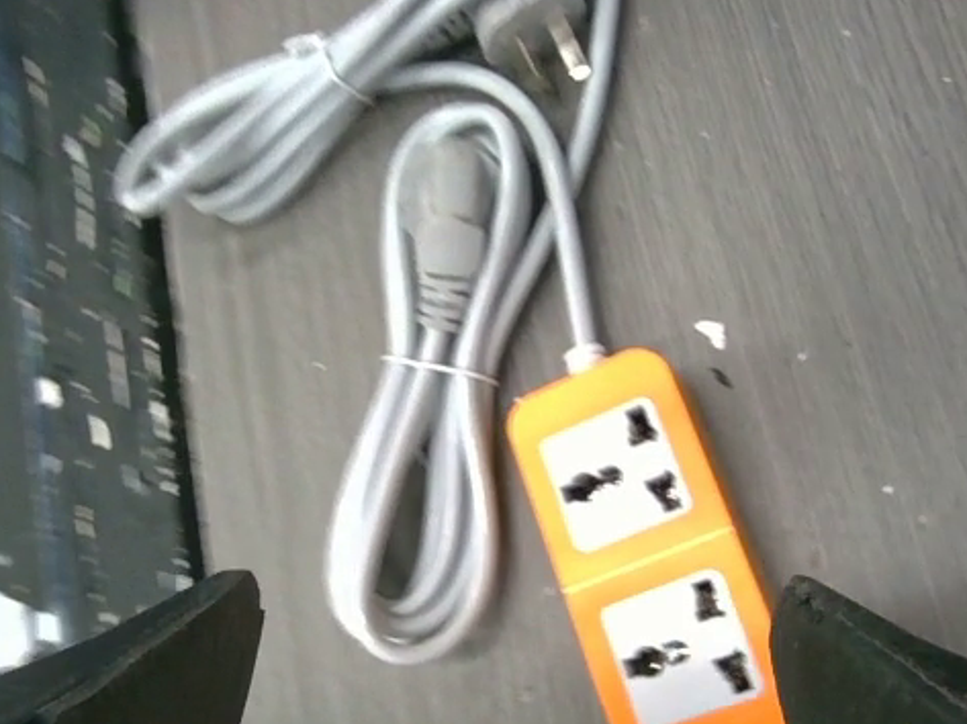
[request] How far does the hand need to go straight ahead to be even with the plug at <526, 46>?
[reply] 202 millimeters
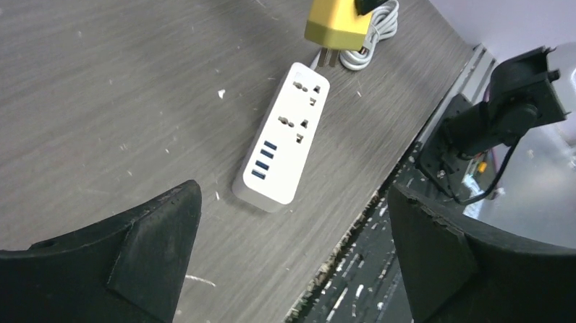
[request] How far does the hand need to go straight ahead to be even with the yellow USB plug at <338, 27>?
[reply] 106 millimeters
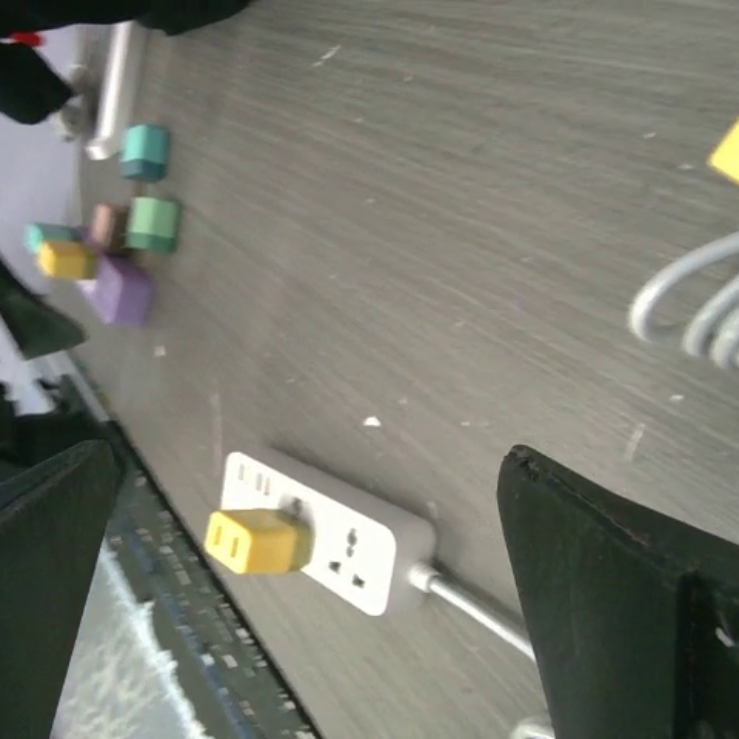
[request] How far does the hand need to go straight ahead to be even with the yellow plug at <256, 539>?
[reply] 79 millimeters
